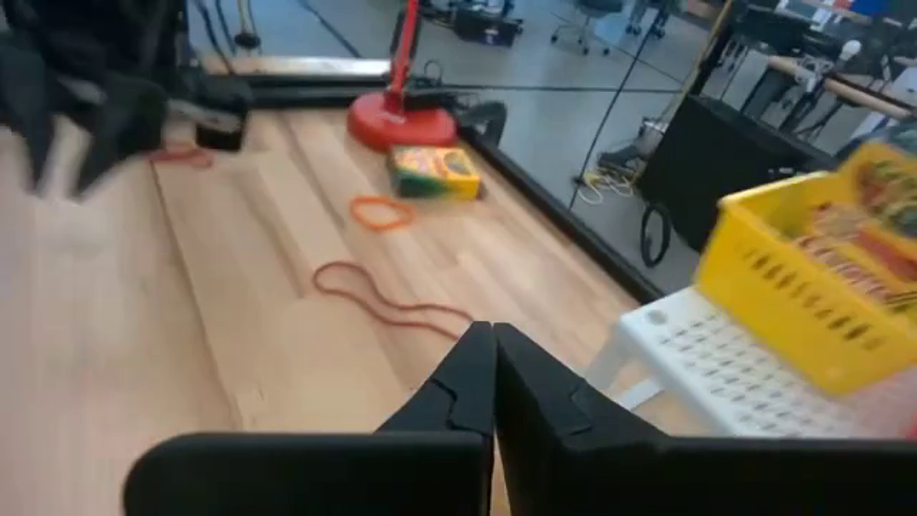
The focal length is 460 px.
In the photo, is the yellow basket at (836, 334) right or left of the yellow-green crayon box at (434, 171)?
right
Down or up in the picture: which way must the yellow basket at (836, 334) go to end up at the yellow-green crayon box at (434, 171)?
up
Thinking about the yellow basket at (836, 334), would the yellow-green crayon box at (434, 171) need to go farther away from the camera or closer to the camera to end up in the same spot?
closer
